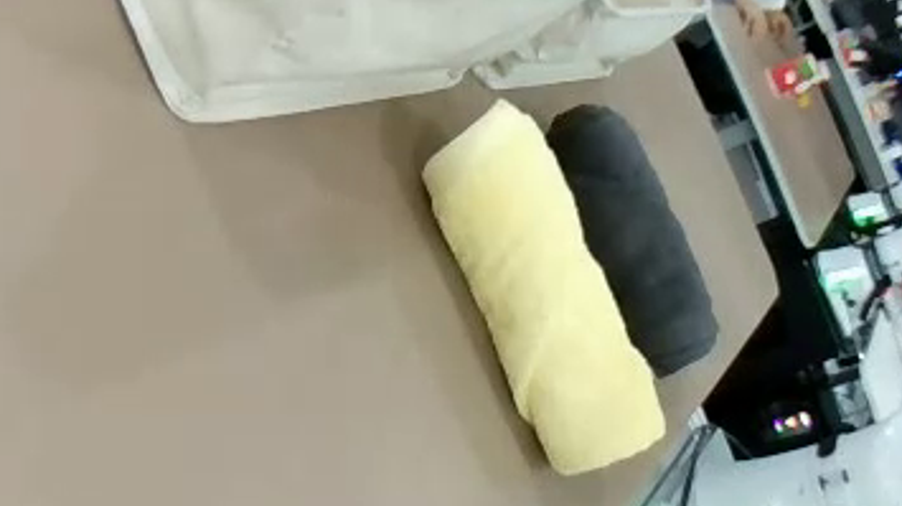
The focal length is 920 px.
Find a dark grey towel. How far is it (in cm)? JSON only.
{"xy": [633, 230], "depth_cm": 66.1}
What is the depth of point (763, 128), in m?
1.865
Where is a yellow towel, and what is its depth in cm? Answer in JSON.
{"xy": [504, 204], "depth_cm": 52.8}
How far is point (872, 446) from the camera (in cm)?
97.5
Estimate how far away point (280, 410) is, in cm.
40.9
